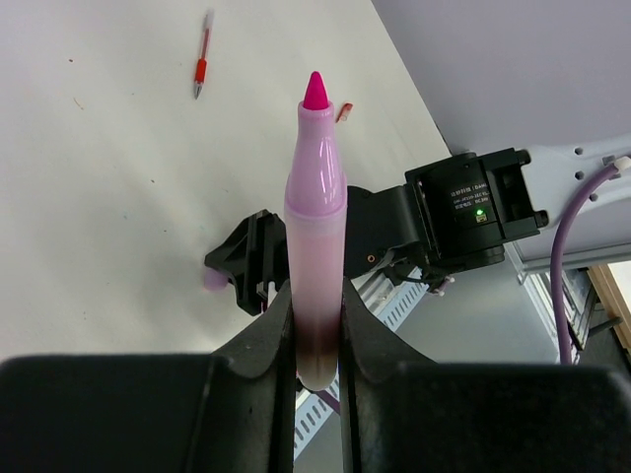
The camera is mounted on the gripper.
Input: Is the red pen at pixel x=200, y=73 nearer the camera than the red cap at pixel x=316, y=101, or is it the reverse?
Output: The red cap
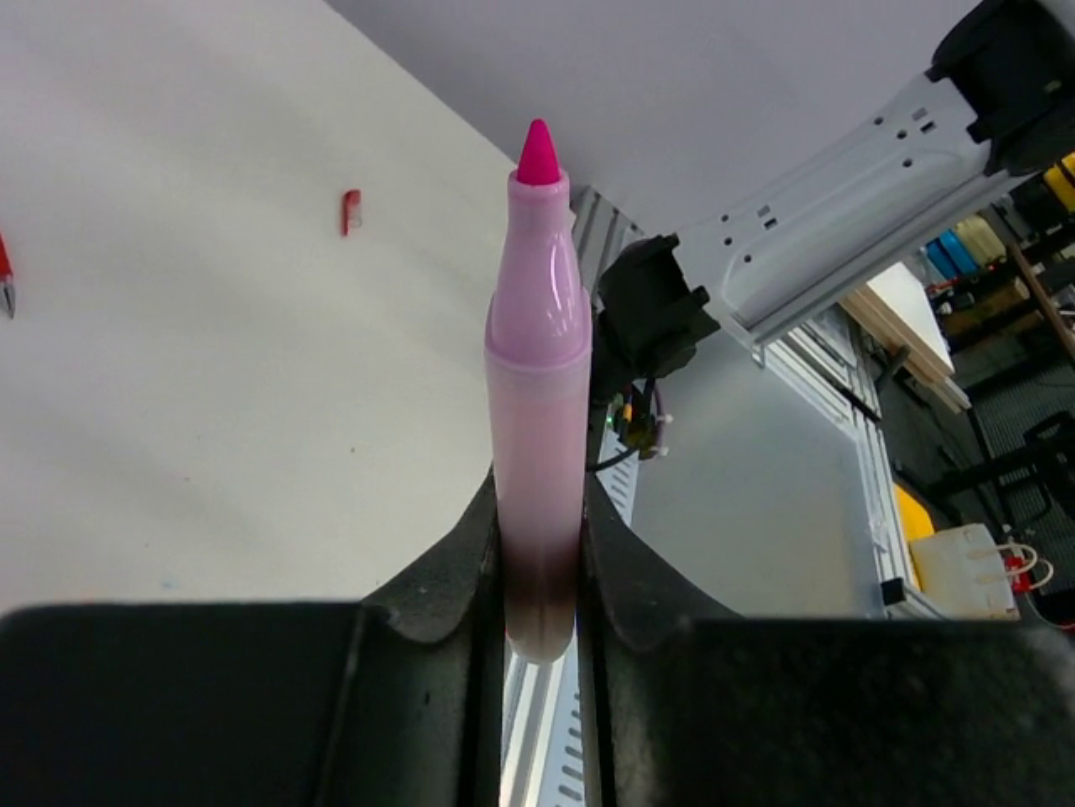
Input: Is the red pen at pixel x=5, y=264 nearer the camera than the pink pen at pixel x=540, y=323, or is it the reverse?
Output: The pink pen
